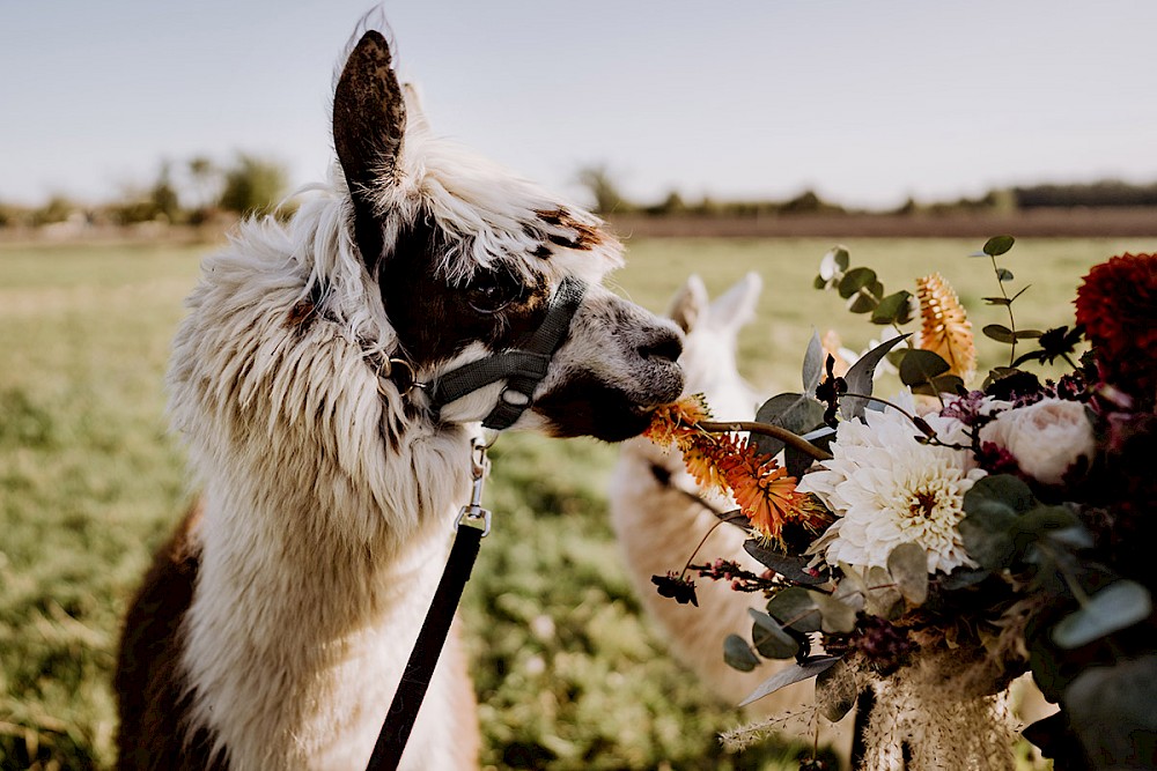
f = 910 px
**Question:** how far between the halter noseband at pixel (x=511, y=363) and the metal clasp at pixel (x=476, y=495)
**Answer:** They're about 10.2 centimetres apart.

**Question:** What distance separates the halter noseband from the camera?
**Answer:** Around 67.9 centimetres.

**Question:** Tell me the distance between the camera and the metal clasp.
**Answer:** Close to 67.3 centimetres.

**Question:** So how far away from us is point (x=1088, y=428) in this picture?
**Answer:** I'd say 45.3 centimetres.

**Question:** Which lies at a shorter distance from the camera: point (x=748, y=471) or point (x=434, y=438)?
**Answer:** Closer: point (x=748, y=471)

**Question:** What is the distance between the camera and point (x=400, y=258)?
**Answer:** Point (x=400, y=258) sits about 67.4 centimetres away.

